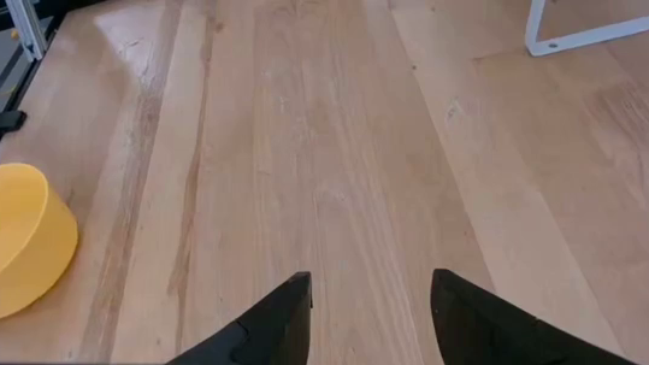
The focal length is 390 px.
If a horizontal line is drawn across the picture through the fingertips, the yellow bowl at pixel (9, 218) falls above it.
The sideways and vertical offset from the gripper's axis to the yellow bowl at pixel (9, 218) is 274 millimeters to the left and 56 millimeters down.
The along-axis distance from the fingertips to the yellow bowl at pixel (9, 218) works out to 198 millimeters.
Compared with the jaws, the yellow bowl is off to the left.
